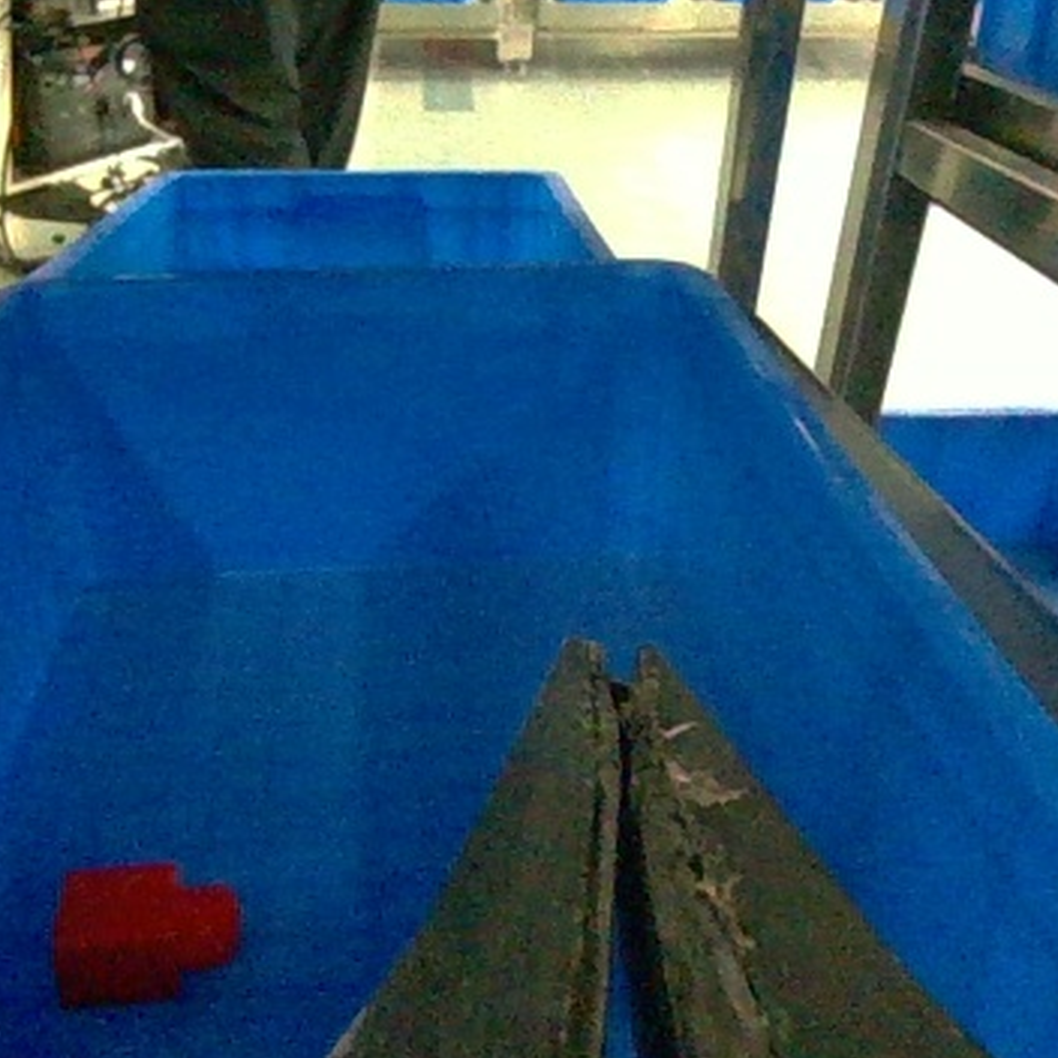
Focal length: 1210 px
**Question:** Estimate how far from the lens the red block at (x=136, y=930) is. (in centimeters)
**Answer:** 37.9 centimeters

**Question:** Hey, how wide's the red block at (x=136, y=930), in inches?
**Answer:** 2.2 inches

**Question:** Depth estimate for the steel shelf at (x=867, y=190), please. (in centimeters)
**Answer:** 96.1 centimeters

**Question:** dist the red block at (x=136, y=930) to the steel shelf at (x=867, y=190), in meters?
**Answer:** 0.795 meters

